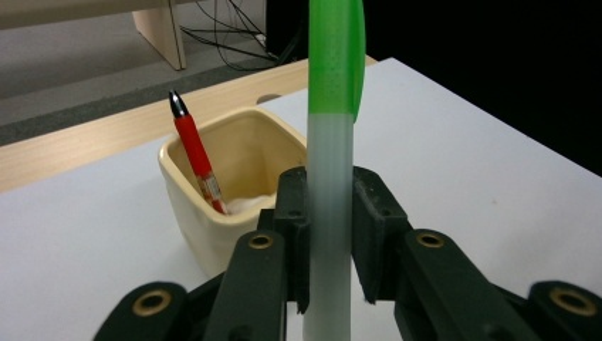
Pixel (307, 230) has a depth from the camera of 8 cm.
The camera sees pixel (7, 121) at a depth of 131 cm.
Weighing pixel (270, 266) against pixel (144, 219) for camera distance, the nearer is pixel (270, 266).
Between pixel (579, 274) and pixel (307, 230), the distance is 34 cm.
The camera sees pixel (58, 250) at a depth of 25 cm.
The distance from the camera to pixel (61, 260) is 25 cm.
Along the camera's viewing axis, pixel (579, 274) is 29 cm out.
